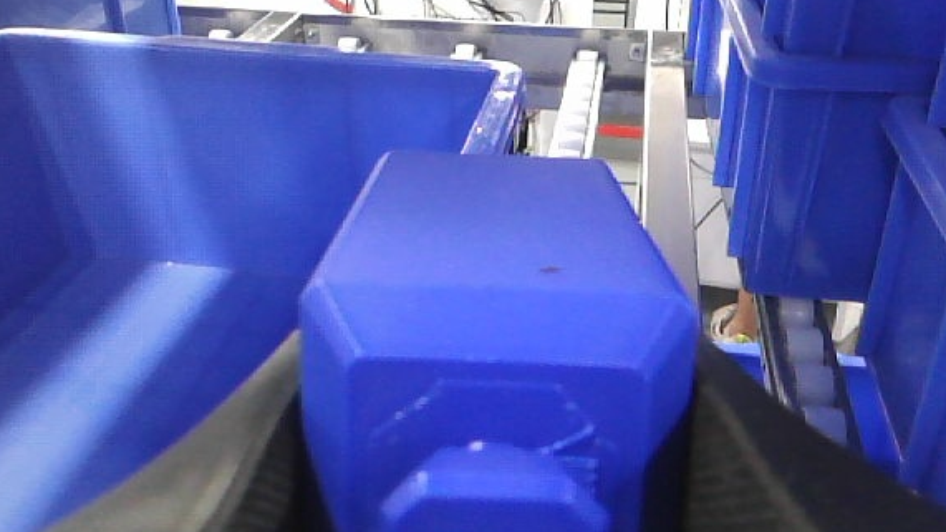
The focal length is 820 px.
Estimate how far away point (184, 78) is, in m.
0.522
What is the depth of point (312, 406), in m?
0.090
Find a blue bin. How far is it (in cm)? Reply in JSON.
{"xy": [158, 189], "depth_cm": 56.7}
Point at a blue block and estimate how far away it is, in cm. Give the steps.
Pixel: (492, 302)
Edges: (304, 378), (690, 378)
Apparent size = 690 − 304 = 386 px
Physical size ≈ 4.3 cm
Depth = focal length × physical size ÷ apparent size = 820 × 4.3 ÷ 386 = 9.1 cm
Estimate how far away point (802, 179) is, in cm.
51.1
